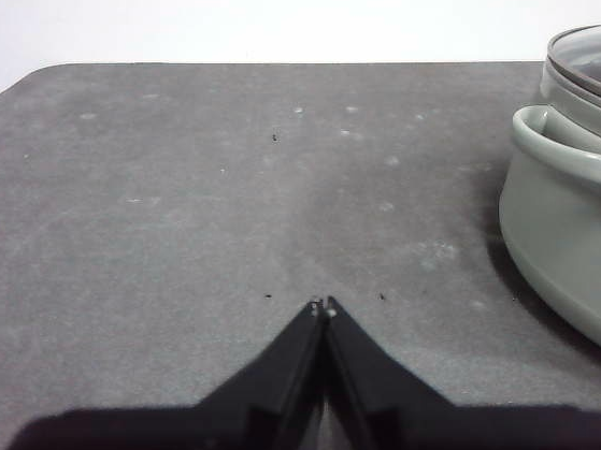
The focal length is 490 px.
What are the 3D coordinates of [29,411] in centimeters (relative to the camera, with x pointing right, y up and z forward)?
(-13.2, -9.1, 24.7)

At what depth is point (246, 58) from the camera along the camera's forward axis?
29.47 inches

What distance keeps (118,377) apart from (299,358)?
0.200 meters

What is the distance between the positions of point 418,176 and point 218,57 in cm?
43.6

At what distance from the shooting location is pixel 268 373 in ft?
0.294

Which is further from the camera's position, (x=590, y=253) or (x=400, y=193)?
(x=400, y=193)

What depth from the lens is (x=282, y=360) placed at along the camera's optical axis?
0.095 meters

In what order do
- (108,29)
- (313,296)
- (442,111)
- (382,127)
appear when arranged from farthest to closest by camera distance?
(108,29) → (442,111) → (382,127) → (313,296)

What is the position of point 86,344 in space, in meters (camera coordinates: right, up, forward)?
(-0.119, -0.067, 0.282)

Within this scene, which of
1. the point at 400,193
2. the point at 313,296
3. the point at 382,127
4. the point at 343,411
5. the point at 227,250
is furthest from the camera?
the point at 382,127

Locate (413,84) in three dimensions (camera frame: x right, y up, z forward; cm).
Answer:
(15.5, 19.4, 66.1)

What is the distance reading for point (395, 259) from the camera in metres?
0.341

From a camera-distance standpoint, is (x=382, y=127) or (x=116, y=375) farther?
(x=382, y=127)

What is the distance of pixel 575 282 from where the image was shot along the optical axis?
0.249 m

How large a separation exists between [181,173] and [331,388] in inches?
14.52

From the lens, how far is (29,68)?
2.422 feet

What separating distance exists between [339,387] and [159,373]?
192mm

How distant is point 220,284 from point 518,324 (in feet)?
0.611

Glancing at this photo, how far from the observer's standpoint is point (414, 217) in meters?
0.385

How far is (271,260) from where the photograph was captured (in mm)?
343

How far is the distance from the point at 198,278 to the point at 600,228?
0.235 metres

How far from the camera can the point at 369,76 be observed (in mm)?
690

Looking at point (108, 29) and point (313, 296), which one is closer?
point (313, 296)
